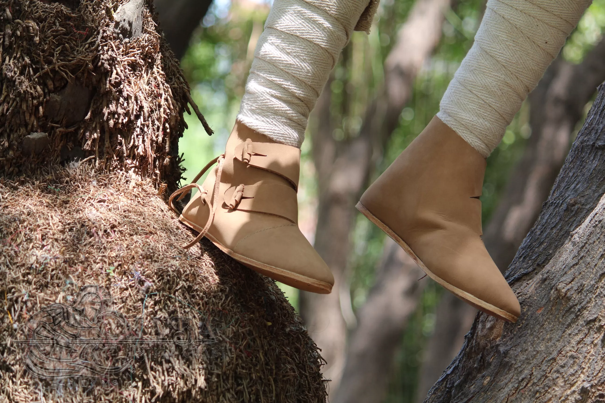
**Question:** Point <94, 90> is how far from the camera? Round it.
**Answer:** roughly 45 inches

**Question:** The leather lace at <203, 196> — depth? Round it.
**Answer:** roughly 46 inches

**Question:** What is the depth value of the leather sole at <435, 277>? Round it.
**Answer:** roughly 44 inches

